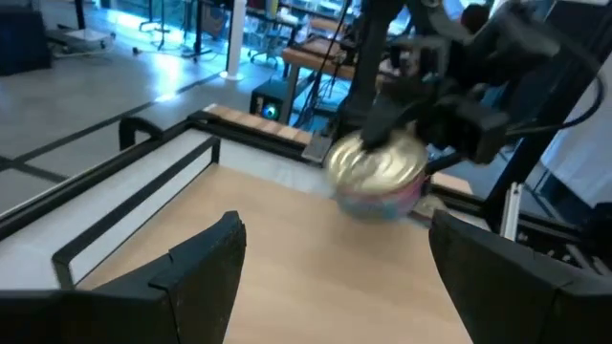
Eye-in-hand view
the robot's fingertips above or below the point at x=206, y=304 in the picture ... Above
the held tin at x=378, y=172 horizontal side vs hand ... Right
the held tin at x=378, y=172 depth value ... 10.9 inches
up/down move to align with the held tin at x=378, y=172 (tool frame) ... 1.4 inches down
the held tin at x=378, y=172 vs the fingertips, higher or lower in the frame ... Higher
